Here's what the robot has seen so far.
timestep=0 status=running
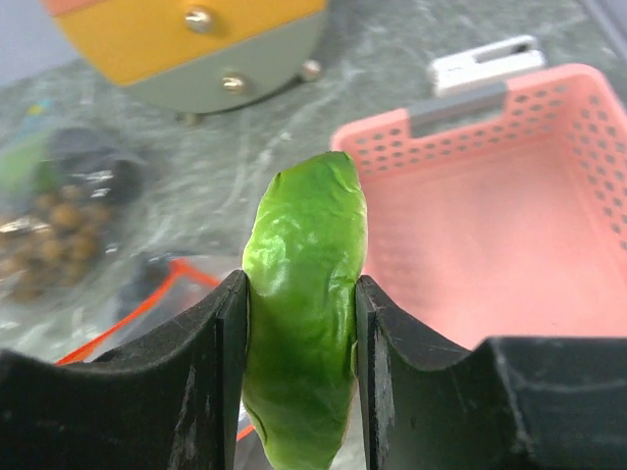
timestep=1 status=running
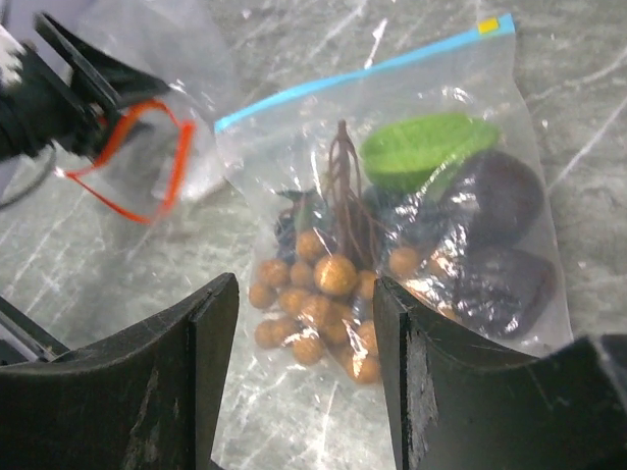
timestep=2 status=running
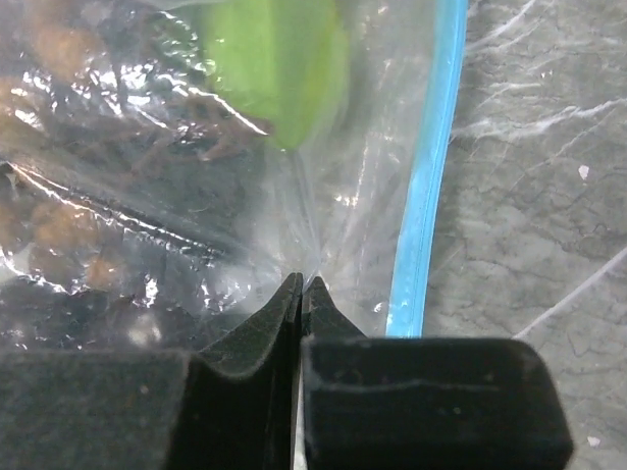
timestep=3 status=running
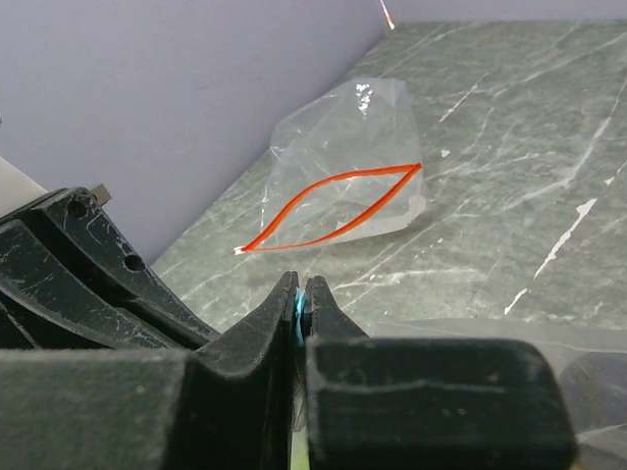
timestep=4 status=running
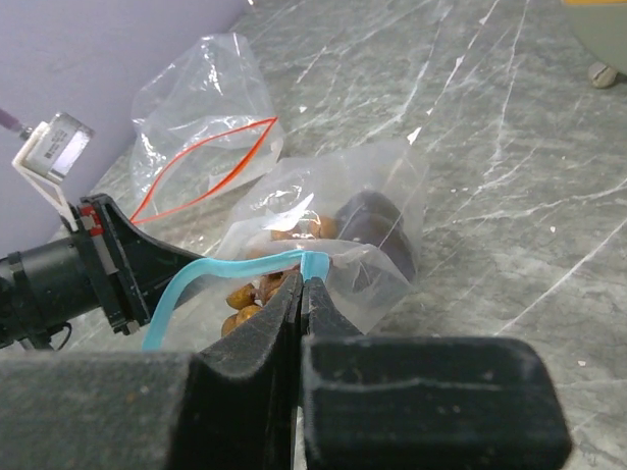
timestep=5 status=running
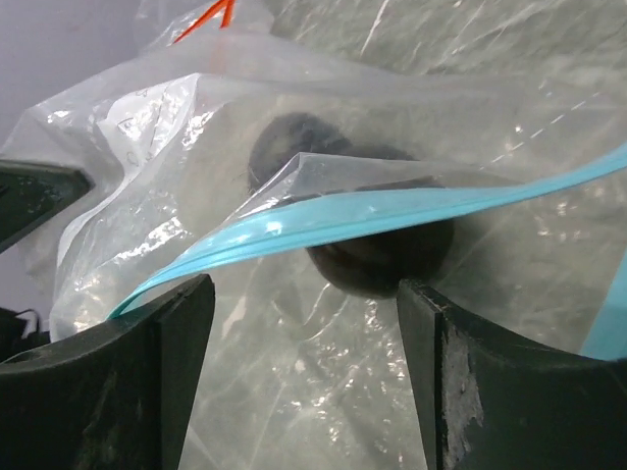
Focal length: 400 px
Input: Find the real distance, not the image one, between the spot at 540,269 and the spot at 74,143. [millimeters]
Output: Somewhere around 225 millimetres.
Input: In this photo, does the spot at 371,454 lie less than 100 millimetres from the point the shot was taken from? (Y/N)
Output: N
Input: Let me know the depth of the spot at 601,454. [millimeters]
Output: Around 49 millimetres.
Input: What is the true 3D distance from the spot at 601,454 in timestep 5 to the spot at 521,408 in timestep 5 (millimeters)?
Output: Around 12 millimetres.
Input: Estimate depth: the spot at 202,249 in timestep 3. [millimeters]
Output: I'd say 635 millimetres.
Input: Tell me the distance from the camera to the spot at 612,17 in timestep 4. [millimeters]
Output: The spot at 612,17 in timestep 4 sits about 304 millimetres away.
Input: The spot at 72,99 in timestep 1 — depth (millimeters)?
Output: Somewhere near 358 millimetres.
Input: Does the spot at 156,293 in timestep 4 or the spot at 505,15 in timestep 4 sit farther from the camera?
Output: The spot at 505,15 in timestep 4 is more distant.
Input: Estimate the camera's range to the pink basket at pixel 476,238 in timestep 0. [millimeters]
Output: 351 millimetres, roughly.
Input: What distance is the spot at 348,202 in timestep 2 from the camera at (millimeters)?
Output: I'd say 183 millimetres.
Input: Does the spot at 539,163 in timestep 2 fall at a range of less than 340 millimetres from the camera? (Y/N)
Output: Y
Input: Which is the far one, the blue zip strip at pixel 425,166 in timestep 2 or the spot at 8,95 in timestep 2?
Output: Looks like the spot at 8,95 in timestep 2.
